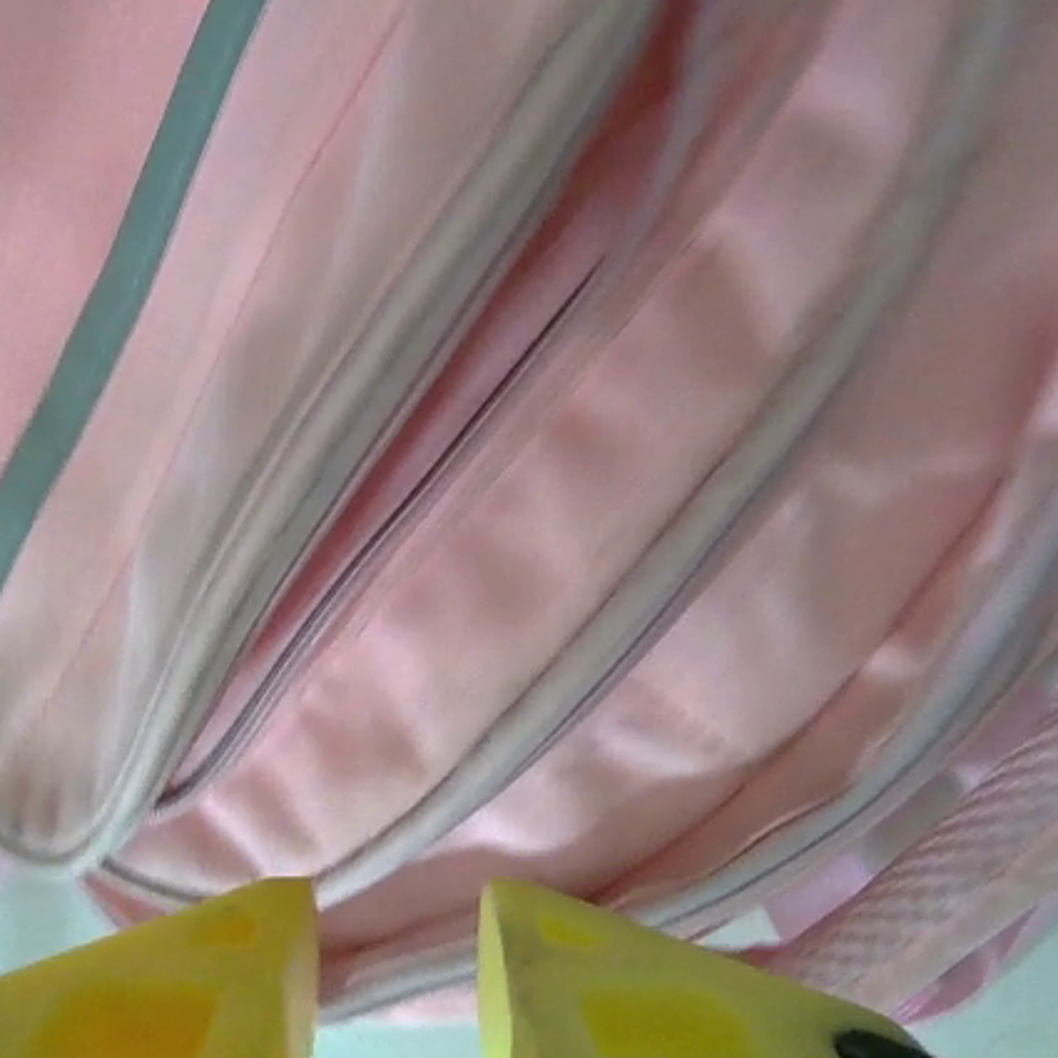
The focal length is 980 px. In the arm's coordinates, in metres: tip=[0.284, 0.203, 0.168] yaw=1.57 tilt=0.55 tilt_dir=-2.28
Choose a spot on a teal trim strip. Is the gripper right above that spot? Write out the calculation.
Teal trim strip: pixel (100, 334)
Spot straight below the gripper: (592, 728)
Offset right in the image ≈ -0.071 m
Offset up in the image ≈ 0.064 m
Image right, in the arm's axes = (cos(yaw), sin(yaw)) = (cos(1.57), sin(1.57)) = (0.001, 1.000)
Image up, in the arm's axes = (-sin(yaw), cos(yaw)) = (-1.000, 0.001)
Move = offset right × image right + offset up × image up = -0.071 × (0.001, 1.000) + 0.064 × (-1.000, 0.001) = (-0.064, -0.071) m
Target = tip + move = (0.284, 0.203) + (-0.064, -0.071) = (0.220, 0.132) m
Length of the move = √((-0.064)² + (-0.071)²) = 0.096 m
Lined up (within 0.02 m)? 0.096 ≥ 0.02, so no
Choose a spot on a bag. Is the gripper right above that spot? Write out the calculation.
Bag: pixel (409, 441)
Spot straight below the gripper: (592, 728)
Offset right in the image ≈ -0.022 m
Offset up in the image ≈ 0.047 m
Image right, in the arm's axes = (cos(yaw), sin(yaw)) = (cos(1.57), sin(1.57)) = (0.001, 1.000)
Image up, in the arm's axes = (-sin(yaw), cos(yaw)) = (-1.000, 0.001)
Move = offset right × image right + offset up × image up = -0.022 × (0.001, 1.000) + 0.047 × (-1.000, 0.001) = (-0.047, -0.022) m
Target = tip + move = (0.284, 0.203) + (-0.047, -0.022) = (0.237, 0.181) m
Length of the move = √((-0.047)² + (-0.022)²) = 0.052 m
Lined up (within 0.02 m)? 0.052 ≥ 0.02, so no
